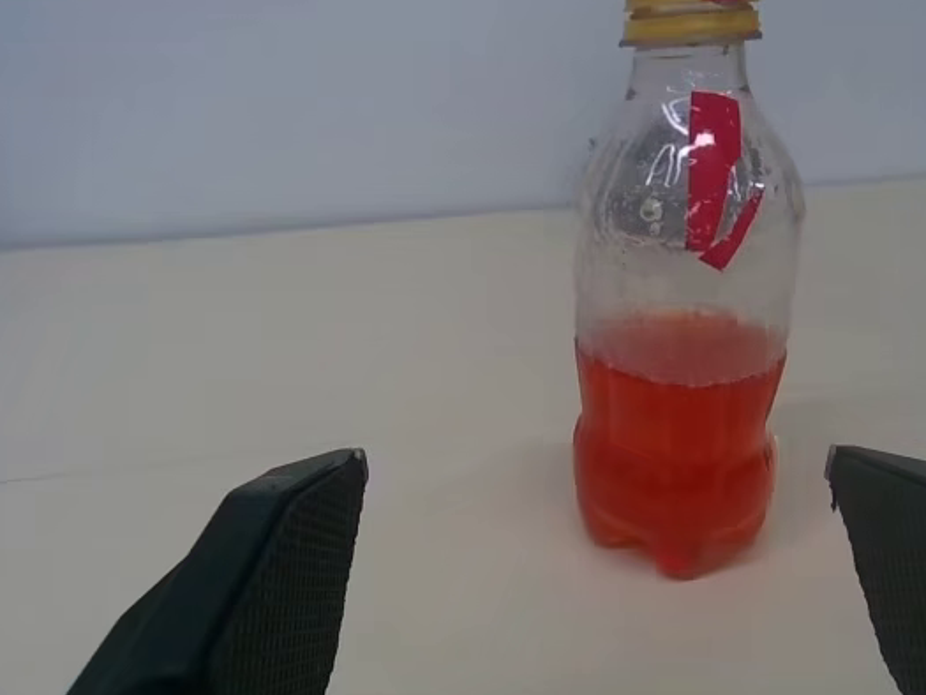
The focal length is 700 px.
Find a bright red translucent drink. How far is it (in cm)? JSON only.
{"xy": [674, 447], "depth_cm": 19.8}
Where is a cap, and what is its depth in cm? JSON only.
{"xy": [671, 14], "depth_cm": 16.1}
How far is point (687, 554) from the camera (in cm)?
21.4
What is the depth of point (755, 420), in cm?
20.1
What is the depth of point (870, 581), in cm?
9.1
